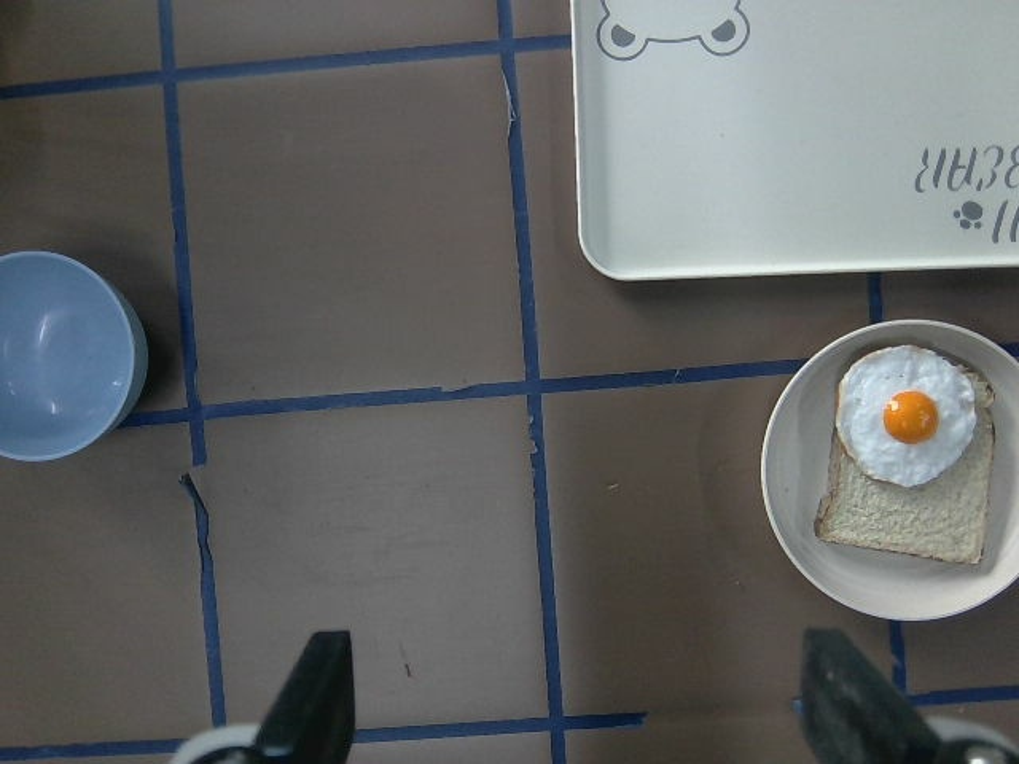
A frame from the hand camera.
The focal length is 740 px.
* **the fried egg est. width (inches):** 3.6
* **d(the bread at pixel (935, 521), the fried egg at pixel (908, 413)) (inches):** 3.1
